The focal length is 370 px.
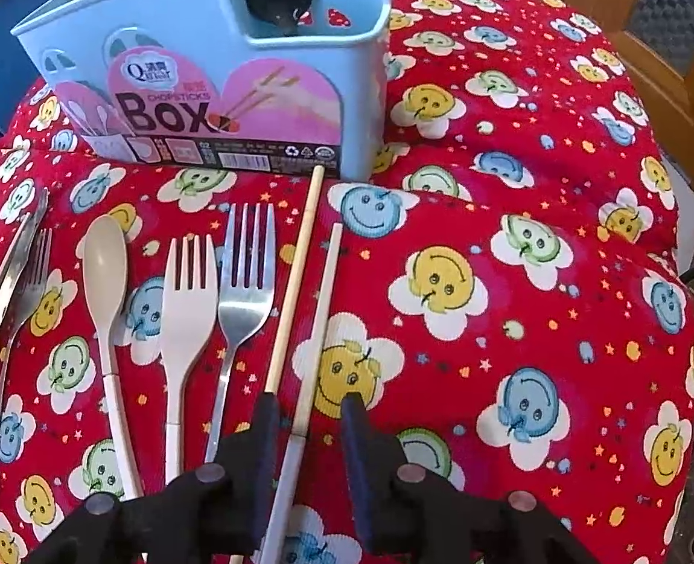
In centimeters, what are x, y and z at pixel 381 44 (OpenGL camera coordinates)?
(1.5, 9.1, -12.1)

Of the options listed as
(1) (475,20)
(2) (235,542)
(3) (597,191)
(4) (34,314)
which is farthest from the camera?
(1) (475,20)

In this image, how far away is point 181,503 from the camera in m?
0.061

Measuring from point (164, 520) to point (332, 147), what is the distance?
5.90 inches

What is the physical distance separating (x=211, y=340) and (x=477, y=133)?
170 millimetres

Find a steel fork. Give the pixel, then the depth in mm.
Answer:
(245, 277), 147 mm

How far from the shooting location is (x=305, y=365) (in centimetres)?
13.5

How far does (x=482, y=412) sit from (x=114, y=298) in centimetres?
15.8

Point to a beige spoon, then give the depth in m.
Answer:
(103, 265), 0.145 m

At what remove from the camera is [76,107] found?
14.7 centimetres

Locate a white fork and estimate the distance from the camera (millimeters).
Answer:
(184, 302), 144 millimeters

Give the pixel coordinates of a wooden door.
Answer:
(668,12)

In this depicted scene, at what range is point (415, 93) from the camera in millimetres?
190

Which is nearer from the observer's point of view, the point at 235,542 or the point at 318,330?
the point at 235,542

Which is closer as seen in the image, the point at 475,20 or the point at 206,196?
the point at 206,196

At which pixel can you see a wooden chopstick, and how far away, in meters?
[294,284], 0.143 meters

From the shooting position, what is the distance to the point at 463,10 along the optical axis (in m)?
0.238

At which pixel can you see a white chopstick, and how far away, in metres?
(316, 339), 0.137 metres

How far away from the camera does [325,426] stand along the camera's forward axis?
0.411 feet

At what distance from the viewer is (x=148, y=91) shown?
13.4 centimetres

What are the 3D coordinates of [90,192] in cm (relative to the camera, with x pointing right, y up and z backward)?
(-14.8, 5.6, -17.6)

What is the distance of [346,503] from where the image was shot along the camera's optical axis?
113mm

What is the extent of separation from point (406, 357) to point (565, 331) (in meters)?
0.071
